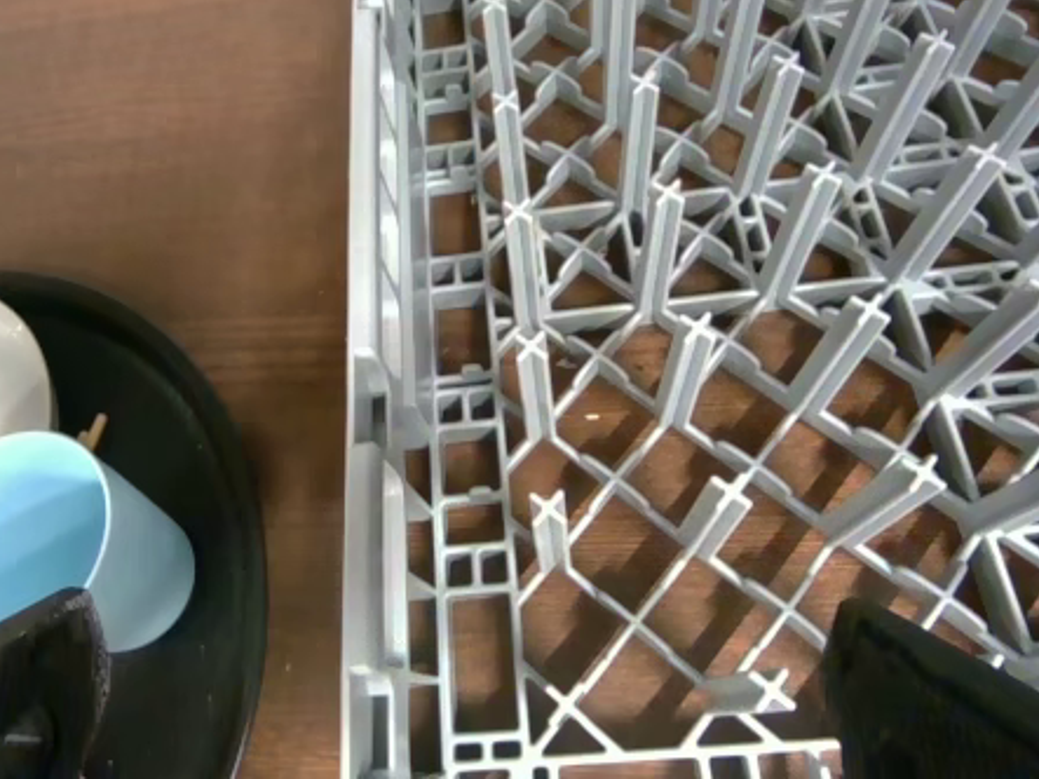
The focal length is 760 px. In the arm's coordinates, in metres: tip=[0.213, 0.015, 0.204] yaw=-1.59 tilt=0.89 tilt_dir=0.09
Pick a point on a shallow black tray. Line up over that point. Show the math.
Shallow black tray: pixel (181, 705)
Spot straight below the gripper: (538, 696)
Offset right in the image ≈ -0.143 m
Offset up in the image ≈ -0.004 m
Image right, in the arm's axes = (cos(yaw), sin(yaw)) = (cos(-1.59), sin(-1.59)) = (-0.019, -1.000)
Image up, in the arm's axes = (-sin(yaw), cos(yaw)) = (1.000, -0.019)
Move = offset right × image right + offset up × image up = -0.143 × (-0.019, -1.000) + (-0.004) × (1.000, -0.019) = (-0.001, 0.143) m
New position = tip + move = (0.213, 0.015) + (-0.001, 0.143) = (0.212, 0.158) m
Length of the move = √((-0.001)² + 0.143²) = 0.143 m
Lined up before the move (within 0.02 m)? 0.143 ≥ 0.02, so no
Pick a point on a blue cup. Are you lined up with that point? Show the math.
Blue cup: pixel (36, 524)
Spot straight below the gripper: (538, 696)
Offset right in the image ≈ -0.189 m
Offset up in the image ≈ 0.057 m
Image right, in the arm's axes = (cos(yaw), sin(yaw)) = (cos(-1.59), sin(-1.59)) = (-0.019, -1.000)
Image up, in the arm's axes = (-sin(yaw), cos(yaw)) = (1.000, -0.019)
Move = offset right × image right + offset up × image up = -0.189 × (-0.019, -1.000) + 0.057 × (1.000, -0.019) = (0.061, 0.188) m
New position = tip + move = (0.213, 0.015) + (0.061, 0.188) = (0.274, 0.203) m
Length of the move = √(0.061² + 0.188²) = 0.198 m
Lined up (within 0.02 m)? 0.198 ≥ 0.02, so no
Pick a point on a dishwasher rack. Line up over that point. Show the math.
Dishwasher rack: pixel (838, 146)
Spot straight below the gripper: (538, 696)
Offset right in the image ≈ 0.151 m
Offset up in the image ≈ 0.240 m
Image right, in the arm's axes = (cos(yaw), sin(yaw)) = (cos(-1.59), sin(-1.59)) = (-0.019, -1.000)
Image up, in the arm's axes = (-sin(yaw), cos(yaw)) = (1.000, -0.019)
Move = offset right × image right + offset up × image up = 0.151 × (-0.019, -1.000) + 0.240 × (1.000, -0.019) = (0.237, -0.156) m
New position = tip + move = (0.213, 0.015) + (0.237, -0.156) = (0.450, -0.141) m
Length of the move = √(0.237² + (-0.156)²) = 0.284 m
Lined up before the move (within 0.02 m)? 0.284 ≥ 0.02, so no
